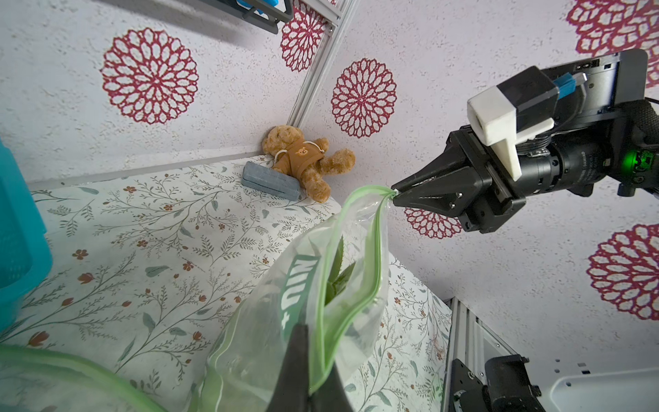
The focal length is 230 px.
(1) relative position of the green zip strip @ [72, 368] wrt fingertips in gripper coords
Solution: Reaching the green zip strip @ [72, 368] means the fingers travel 26.7 cm to the left, 17.9 cm down and 8.8 cm forward.
